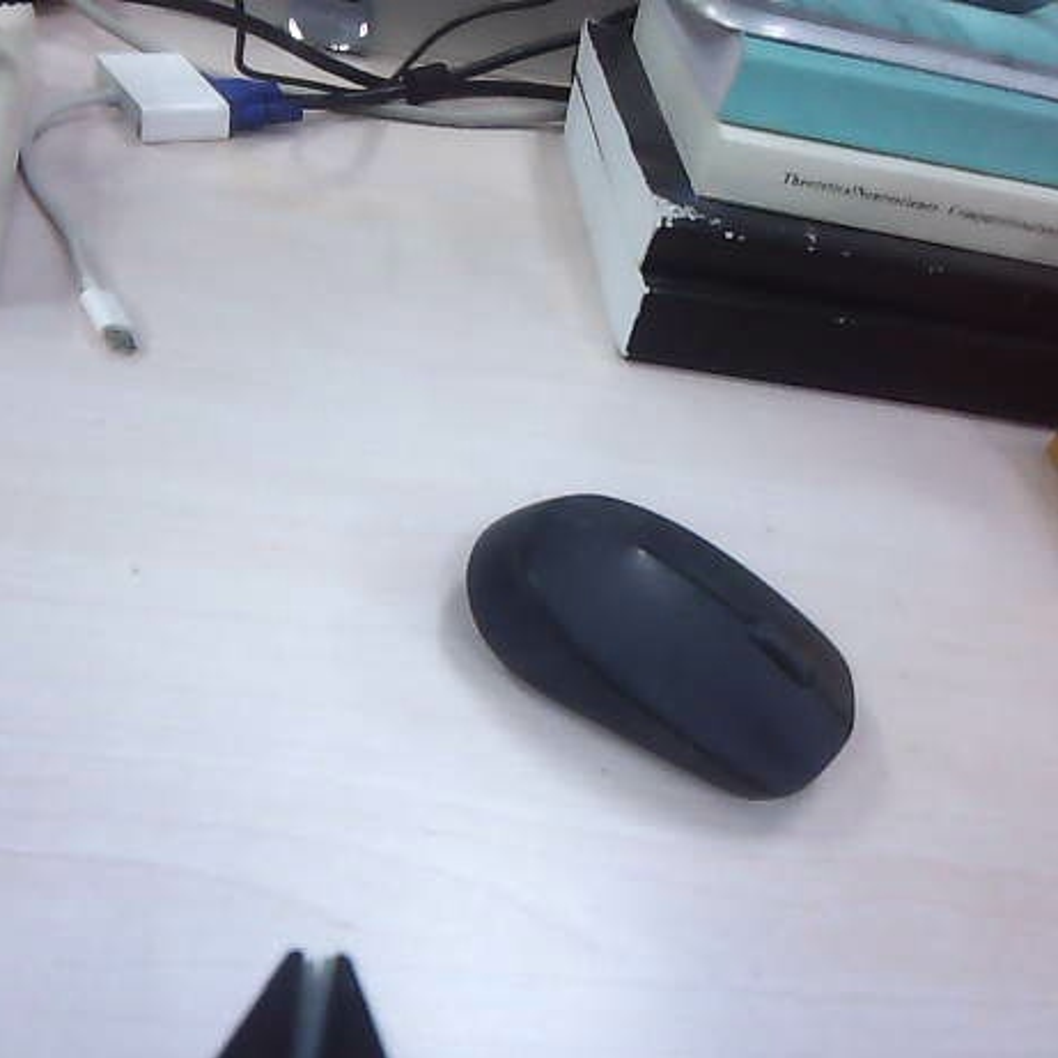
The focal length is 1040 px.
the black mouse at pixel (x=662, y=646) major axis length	9 centimeters
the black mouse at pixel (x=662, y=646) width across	5 centimeters
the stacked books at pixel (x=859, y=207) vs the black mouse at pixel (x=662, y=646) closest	the black mouse
